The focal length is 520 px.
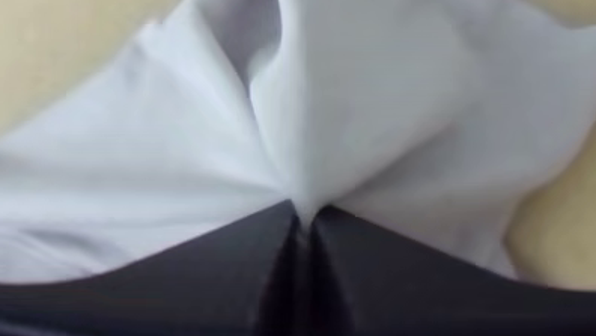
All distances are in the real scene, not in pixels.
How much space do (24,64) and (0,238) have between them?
8.9 cm

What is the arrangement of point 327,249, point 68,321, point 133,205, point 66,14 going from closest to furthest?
point 68,321 → point 327,249 → point 133,205 → point 66,14

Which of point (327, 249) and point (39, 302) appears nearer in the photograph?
point (39, 302)

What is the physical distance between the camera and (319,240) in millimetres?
83

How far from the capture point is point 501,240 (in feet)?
0.666

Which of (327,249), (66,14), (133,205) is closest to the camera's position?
(327,249)

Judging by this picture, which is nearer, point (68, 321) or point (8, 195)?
point (68, 321)

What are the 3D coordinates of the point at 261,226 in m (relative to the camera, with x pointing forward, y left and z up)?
(0.089, 0.006, -0.010)

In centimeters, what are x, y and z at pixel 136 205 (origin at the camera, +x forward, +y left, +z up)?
(19.0, 6.1, -1.6)

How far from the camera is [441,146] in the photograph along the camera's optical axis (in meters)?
0.191

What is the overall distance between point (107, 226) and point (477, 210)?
0.471 ft

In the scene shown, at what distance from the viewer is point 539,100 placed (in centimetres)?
20.4

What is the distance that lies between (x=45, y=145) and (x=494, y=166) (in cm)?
18.6

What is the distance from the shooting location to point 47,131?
20.8 centimetres

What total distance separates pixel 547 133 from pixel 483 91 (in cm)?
3.6

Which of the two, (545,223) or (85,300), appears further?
(545,223)

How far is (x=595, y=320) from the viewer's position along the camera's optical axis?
39mm

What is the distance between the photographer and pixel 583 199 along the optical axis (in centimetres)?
21.2

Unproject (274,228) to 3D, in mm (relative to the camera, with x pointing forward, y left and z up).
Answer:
(89, 4, -10)

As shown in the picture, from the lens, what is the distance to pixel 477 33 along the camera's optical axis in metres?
0.207

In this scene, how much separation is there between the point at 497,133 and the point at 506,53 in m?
0.037

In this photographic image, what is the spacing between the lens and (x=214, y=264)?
67 mm

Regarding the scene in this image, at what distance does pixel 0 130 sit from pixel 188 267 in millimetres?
209
